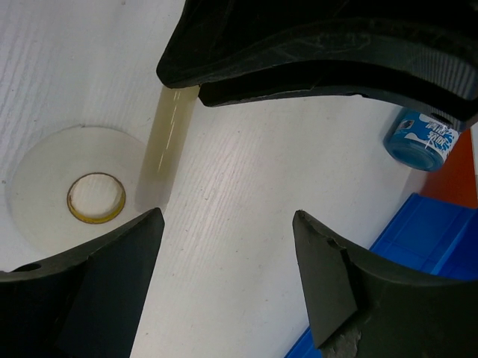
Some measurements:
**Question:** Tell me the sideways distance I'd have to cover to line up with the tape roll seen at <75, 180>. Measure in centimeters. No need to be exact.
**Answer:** Around 12 centimeters left.

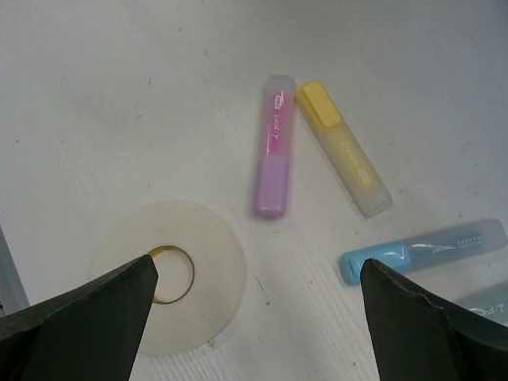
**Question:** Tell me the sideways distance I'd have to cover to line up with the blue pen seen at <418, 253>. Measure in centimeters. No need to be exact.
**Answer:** Around 11 centimeters right.

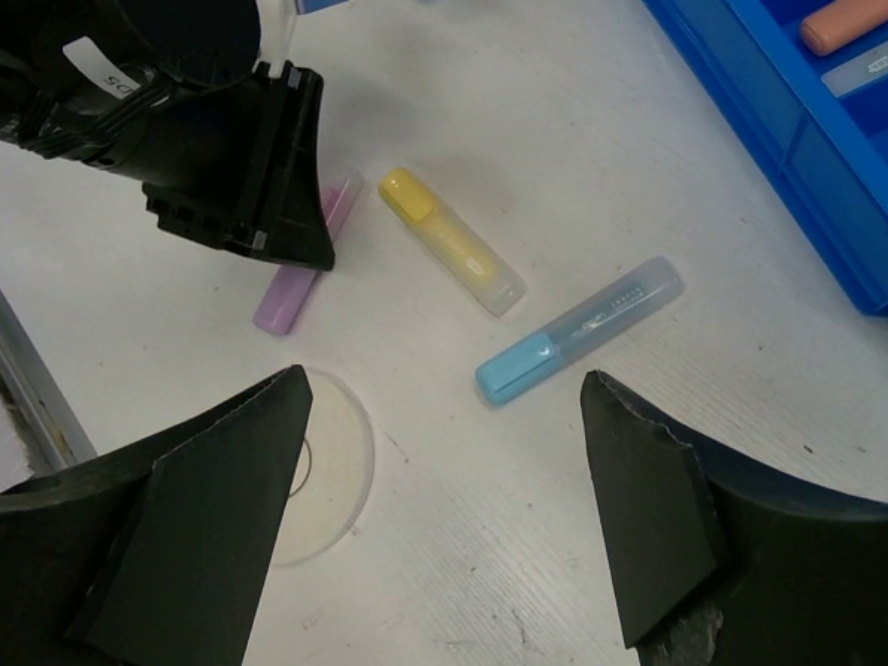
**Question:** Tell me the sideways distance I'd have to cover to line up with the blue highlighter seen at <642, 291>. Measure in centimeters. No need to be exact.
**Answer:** Around 10 centimeters right.

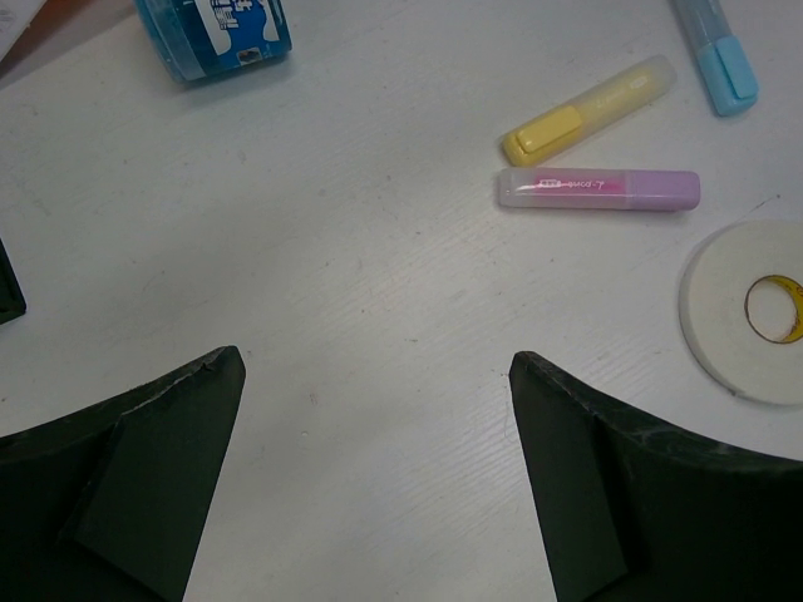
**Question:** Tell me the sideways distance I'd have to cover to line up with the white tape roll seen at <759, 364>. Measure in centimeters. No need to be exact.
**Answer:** Around 22 centimeters right.

